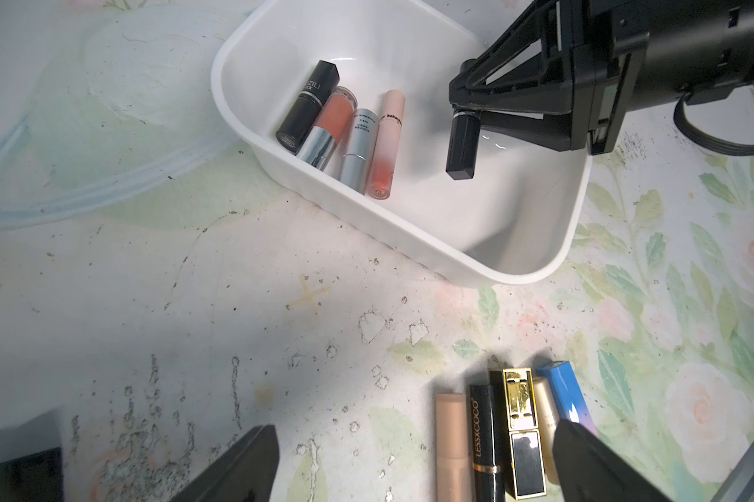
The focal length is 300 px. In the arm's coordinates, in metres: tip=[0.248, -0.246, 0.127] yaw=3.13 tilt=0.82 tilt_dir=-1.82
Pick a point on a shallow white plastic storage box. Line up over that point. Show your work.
Shallow white plastic storage box: at (487, 229)
Spot straight below the gripper: (373, 394)
Error right in the image: about 0.094 m
Error up in the image: about 0.121 m
Image right, in the arm's axes = (cos(yaw), sin(yaw)) = (cos(3.13), sin(3.13)) = (-1.000, 0.012)
Image up, in the arm's axes = (-sin(yaw), cos(yaw)) = (-0.012, -1.000)
Move = error right * image right + error up * image up = 0.094 * (-1.000, 0.012) + 0.121 * (-0.012, -1.000) = (-0.095, -0.120) m
Goal = tip + move = (0.248, -0.246) + (-0.095, -0.120) = (0.153, -0.366) m
Distance to move = sqrt((-0.095)^2 + (-0.120)^2) = 0.153 m
Lined up before the move (within 0.02 m)? 0.153 >= 0.02, so no
